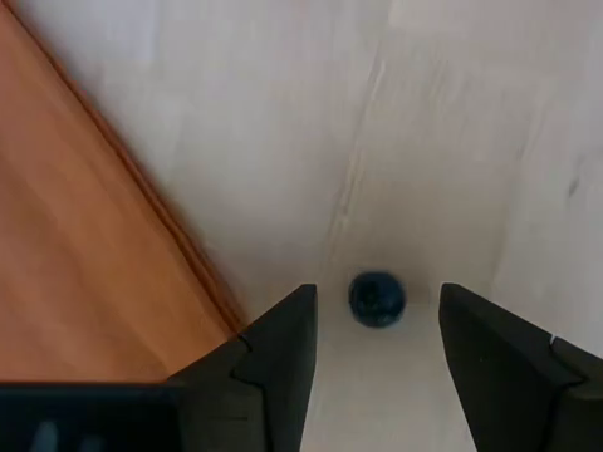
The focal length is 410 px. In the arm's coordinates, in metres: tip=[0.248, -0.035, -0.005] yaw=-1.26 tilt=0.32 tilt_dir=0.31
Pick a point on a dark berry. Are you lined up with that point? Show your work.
Dark berry: pixel (374, 299)
Where the gripper would land: (365, 293)
Offset right in the image ~ 0.003 m
Offset up in the image ~ -0.002 m
Image right, in the arm's axes = (cos(yaw), sin(yaw)) = (cos(-1.26), sin(-1.26)) = (0.306, -0.952)
Image up, in the arm's axes = (-sin(yaw), cos(yaw)) = (0.952, 0.306)
Move = offset right * image right + offset up * image up = 0.003 * (0.306, -0.952) + (-0.002) * (0.952, 0.306) = (-0.001, -0.003) m
New position = tip + move = (0.248, -0.035) + (-0.001, -0.003) = (0.247, -0.038) m
Length of the move = sqrt((-0.001)**2 + (-0.003)**2) = 0.003 m
Lined up (within 0.02 m)? 0.003 < 0.02, so yes
